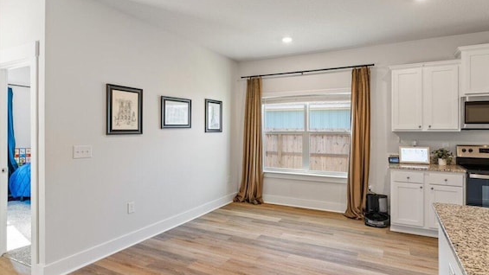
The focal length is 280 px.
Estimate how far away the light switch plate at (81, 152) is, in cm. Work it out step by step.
Edges: (72, 152), (92, 152)
Real size ≈ 19.7 cm
Size in the image = 92 - 72 = 20 px
Distance from the camera = focal length * real size / size in the image = 280 * 19.7 / 20 = 275.8 cm
